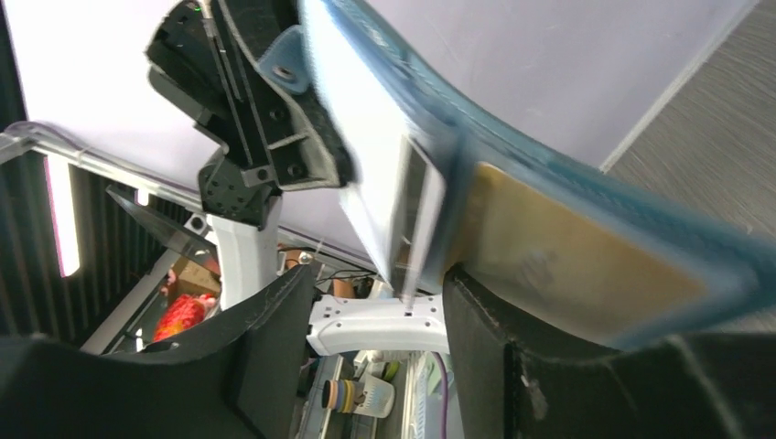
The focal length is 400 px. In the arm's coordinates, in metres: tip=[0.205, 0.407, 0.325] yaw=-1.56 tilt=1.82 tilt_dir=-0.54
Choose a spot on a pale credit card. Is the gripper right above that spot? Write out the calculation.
Pale credit card: at (366, 174)
Spot straight below the gripper: right of the image
Error right in the image ≈ 0.033 m, ignoring height (the point only appears left of the landing spot because of the viewpoint)
Error up in the image ≈ -0.009 m
Image right, in the arm's axes = (cos(yaw), sin(yaw)) = (cos(-1.56), sin(-1.56)) = (0.011, -1.000)
Image up, in the arm's axes = (-sin(yaw), cos(yaw)) = (1.000, 0.011)
Move = error right · image right + error up · image up = 0.033 · (0.011, -1.000) + (-0.009) · (1.000, 0.011) = (-0.009, -0.033) m
Target = tip + move = (0.205, 0.407) + (-0.009, -0.033) = (0.196, 0.374) m
Length of the move = √((-0.009)² + (-0.033)²) = 0.034 m
Lined up (within 0.02 m)? 0.034 ≥ 0.02, so no
